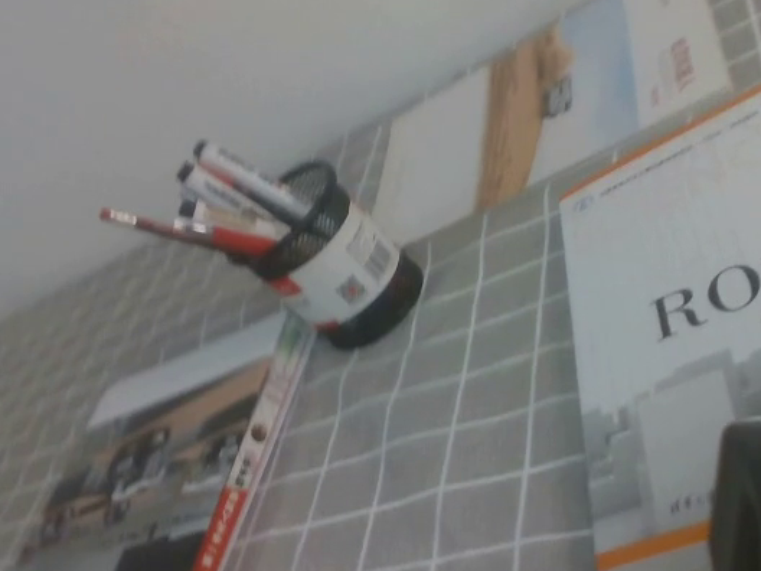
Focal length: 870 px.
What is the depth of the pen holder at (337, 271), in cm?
55.1
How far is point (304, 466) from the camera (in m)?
0.522
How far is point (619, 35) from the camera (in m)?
0.627
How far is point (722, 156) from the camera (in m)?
0.450
